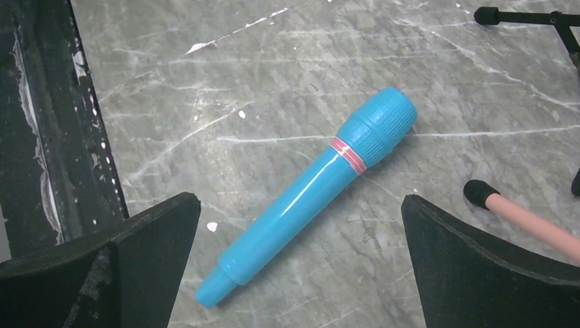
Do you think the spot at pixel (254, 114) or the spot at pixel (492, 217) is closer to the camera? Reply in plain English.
The nearer to the camera, of the spot at pixel (254, 114) and the spot at pixel (492, 217), is the spot at pixel (492, 217).
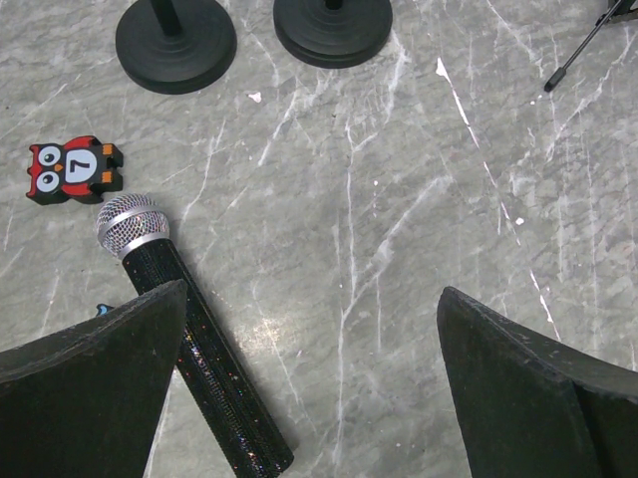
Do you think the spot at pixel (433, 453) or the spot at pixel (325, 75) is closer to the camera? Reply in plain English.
The nearer to the camera, of the spot at pixel (433, 453) and the spot at pixel (325, 75), is the spot at pixel (433, 453).
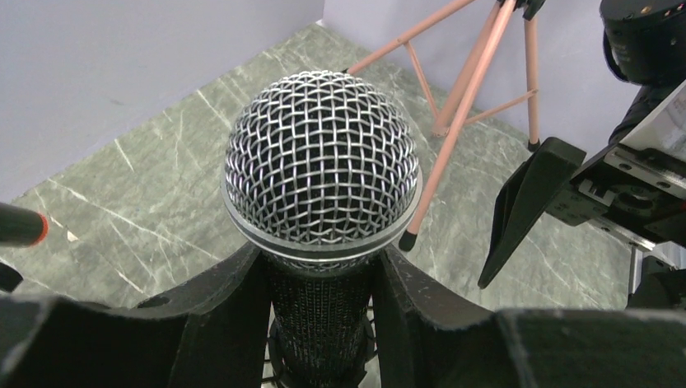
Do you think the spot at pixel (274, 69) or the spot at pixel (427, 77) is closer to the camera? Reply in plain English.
The nearer to the camera, of the spot at pixel (274, 69) and the spot at pixel (427, 77), is the spot at pixel (274, 69).
